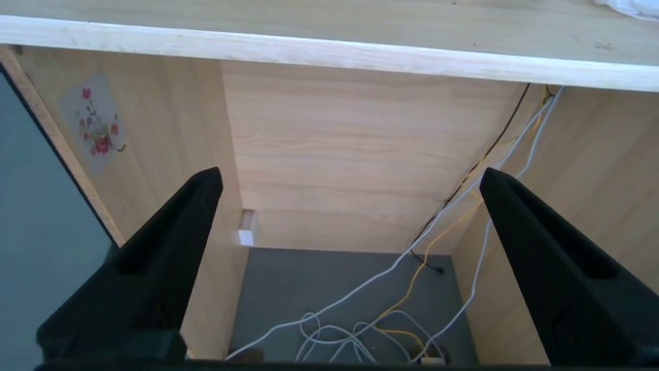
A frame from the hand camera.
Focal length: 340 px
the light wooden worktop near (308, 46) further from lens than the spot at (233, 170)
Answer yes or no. No
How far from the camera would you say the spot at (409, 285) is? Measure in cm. Roughly 112.8 cm
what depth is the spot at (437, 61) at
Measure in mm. Roughly 244 mm
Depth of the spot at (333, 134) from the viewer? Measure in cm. Roughly 83.3 cm
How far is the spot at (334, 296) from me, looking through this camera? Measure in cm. Roughly 108.7 cm
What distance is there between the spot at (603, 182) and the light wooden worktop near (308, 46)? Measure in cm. Roughly 65.4 cm
